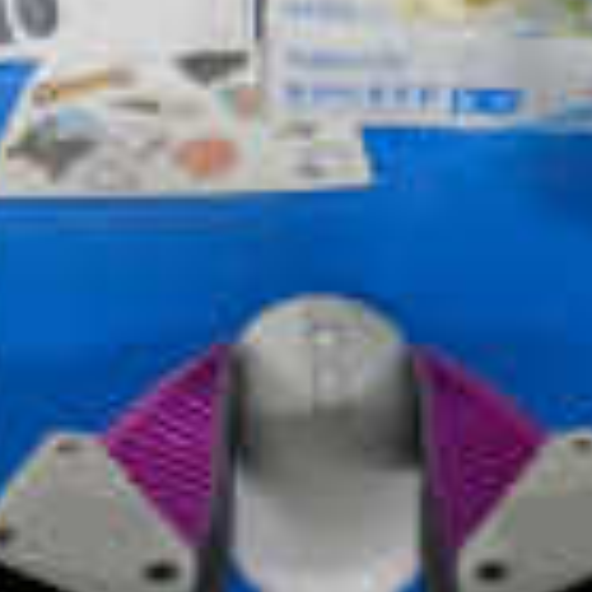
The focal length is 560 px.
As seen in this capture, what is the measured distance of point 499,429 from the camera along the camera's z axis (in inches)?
4.60

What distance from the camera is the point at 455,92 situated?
27.4 centimetres

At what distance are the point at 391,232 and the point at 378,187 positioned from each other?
0.029m

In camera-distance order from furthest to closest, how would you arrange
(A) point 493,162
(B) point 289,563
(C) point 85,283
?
(A) point 493,162 → (C) point 85,283 → (B) point 289,563

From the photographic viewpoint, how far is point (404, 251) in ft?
0.814

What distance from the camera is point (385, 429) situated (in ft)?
0.450

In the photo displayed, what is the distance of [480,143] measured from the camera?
29.1 centimetres

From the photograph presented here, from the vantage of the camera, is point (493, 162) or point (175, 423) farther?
point (493, 162)

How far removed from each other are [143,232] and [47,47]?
176 millimetres

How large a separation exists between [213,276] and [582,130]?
0.233 metres

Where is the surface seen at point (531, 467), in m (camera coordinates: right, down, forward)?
(0.044, 0.036, 0.099)

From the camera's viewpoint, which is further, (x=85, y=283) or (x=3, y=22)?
(x=3, y=22)

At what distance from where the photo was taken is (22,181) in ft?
0.865

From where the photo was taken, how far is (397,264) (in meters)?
0.244

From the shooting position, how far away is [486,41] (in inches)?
9.74

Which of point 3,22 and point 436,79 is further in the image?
point 3,22

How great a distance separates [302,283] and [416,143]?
0.367 feet

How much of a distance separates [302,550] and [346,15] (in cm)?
23.2

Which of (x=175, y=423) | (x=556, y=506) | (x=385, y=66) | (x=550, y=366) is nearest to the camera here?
(x=556, y=506)

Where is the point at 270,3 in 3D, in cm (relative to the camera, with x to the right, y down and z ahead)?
(-1.4, -14.6, 25.3)

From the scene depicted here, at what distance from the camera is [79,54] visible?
324 mm

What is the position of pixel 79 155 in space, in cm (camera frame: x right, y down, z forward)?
(-11.7, -6.9, 27.6)

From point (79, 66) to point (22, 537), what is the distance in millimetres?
323
